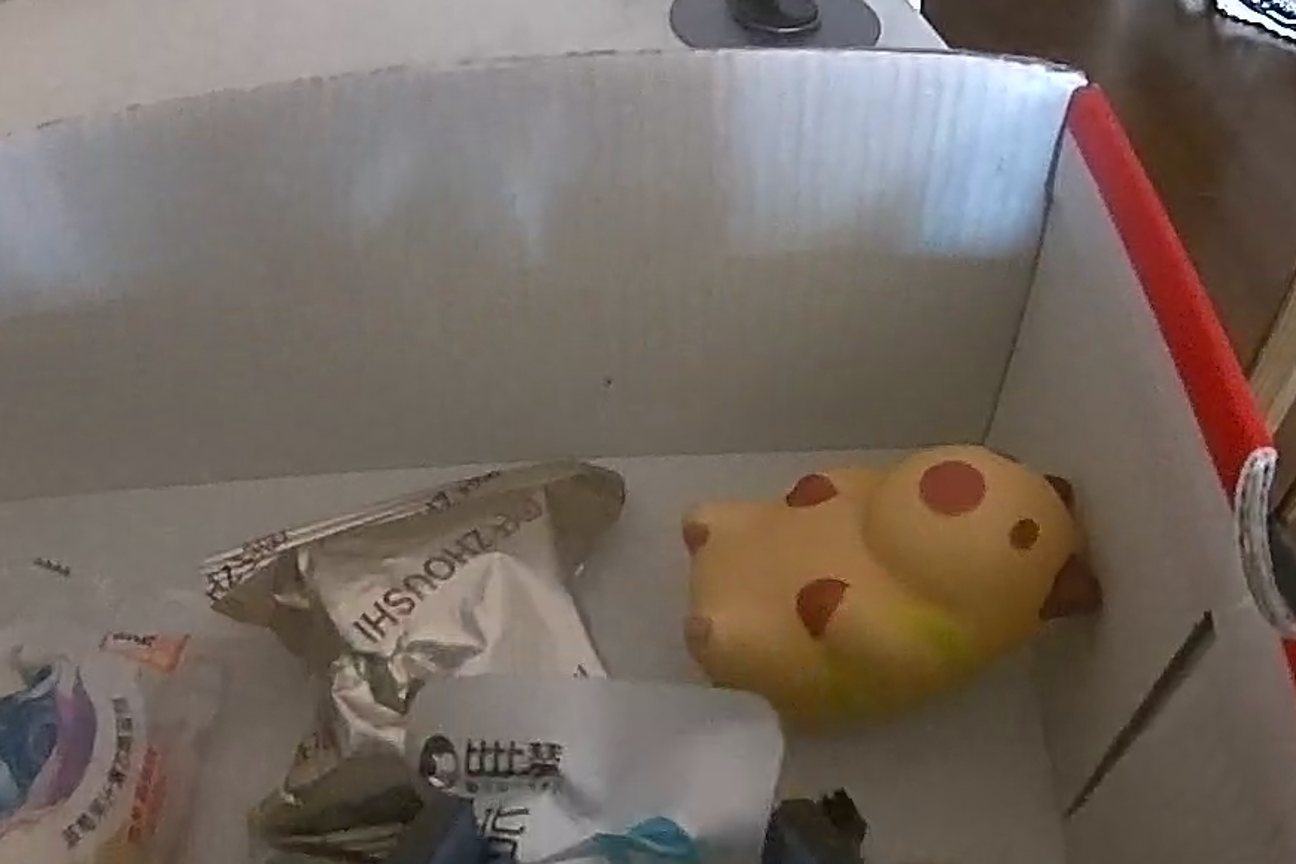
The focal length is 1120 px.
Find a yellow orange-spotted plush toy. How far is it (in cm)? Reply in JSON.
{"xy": [843, 599], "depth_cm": 19.2}
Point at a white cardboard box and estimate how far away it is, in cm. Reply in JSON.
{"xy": [131, 343], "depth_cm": 23.2}
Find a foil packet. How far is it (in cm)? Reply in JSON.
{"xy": [446, 578], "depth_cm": 20.0}
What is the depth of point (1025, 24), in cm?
182.0
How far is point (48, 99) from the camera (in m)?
0.401
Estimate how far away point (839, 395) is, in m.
0.253
